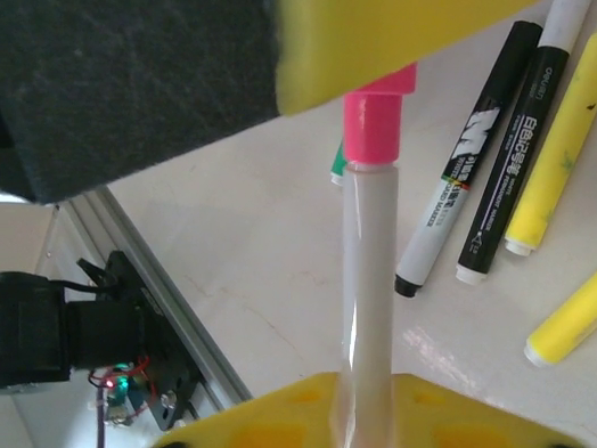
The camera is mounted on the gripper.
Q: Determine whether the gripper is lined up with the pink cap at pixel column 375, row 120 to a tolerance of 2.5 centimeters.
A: no
